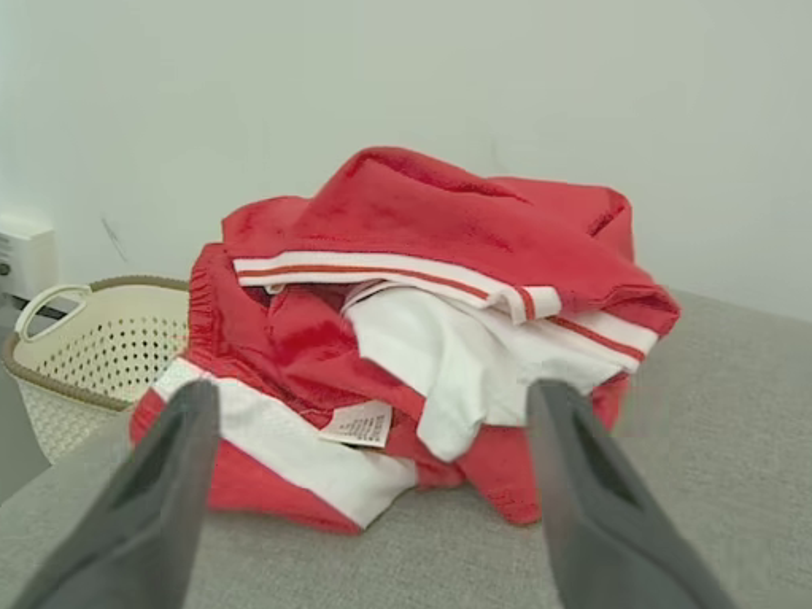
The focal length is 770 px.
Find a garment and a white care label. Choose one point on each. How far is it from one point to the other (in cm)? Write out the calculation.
Garment: at (431, 287), depth ~ 29.9 cm
White care label: at (359, 425), depth ~ 29.2 cm
Gap in the image plane ~ 5.9 cm
Depth gap = 29.9 - 29.2 = 0.7 cm
Distance = sqrt(gap in the image plane**2 + depth gap**2) = sqrt(5.9**2 + 0.7**2) = 5.9 cm
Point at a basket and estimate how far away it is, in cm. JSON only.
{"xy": [142, 314], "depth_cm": 88.7}
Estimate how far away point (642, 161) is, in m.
0.635
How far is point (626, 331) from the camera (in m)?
0.277
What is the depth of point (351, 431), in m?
0.290
